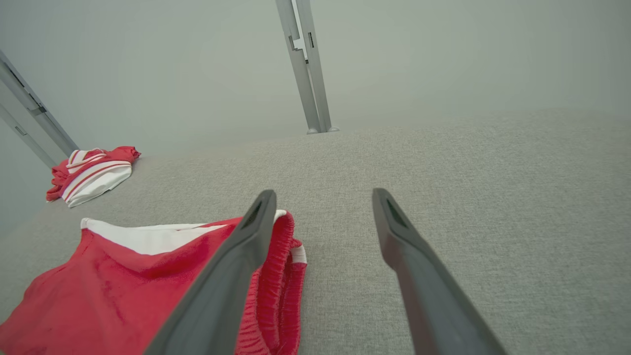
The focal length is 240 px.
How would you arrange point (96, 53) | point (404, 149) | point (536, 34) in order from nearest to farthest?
point (404, 149), point (536, 34), point (96, 53)

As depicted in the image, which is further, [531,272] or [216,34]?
[216,34]

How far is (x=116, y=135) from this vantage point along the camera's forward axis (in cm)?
91.6

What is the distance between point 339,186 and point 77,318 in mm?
297

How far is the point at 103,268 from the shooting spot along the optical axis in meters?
0.26

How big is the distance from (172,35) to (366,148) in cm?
66.5

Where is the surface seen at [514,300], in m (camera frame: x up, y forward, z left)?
(-0.089, 0.169, -0.145)

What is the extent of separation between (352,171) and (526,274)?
19.8 cm

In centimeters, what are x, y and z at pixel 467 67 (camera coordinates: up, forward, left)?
(27.5, 59.8, -38.4)

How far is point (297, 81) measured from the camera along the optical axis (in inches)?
27.37

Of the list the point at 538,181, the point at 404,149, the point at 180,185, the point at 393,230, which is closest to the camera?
the point at 393,230

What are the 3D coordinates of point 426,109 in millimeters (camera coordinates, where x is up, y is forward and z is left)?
(189, 679, -314)

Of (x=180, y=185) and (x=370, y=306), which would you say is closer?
(x=370, y=306)

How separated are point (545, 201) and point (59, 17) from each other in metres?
1.19

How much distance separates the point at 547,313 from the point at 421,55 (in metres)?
0.60

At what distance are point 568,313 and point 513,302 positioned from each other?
3.3 cm

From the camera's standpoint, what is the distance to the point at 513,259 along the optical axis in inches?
7.52

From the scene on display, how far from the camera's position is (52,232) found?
36.7 cm

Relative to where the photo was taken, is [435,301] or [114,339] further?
[114,339]

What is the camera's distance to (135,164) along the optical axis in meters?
0.52

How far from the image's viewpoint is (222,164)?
415mm

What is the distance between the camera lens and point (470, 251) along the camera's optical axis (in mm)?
203

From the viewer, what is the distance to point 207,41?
663 mm
